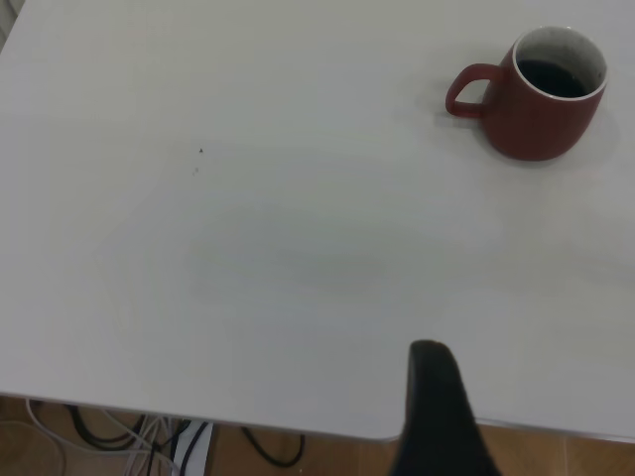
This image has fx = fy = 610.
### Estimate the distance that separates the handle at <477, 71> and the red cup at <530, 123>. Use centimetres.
approx. 6.5 cm

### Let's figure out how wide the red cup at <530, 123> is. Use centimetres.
approx. 9.0 cm

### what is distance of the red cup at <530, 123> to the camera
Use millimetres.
approx. 506 mm

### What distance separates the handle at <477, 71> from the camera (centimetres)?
approx. 52.7 cm

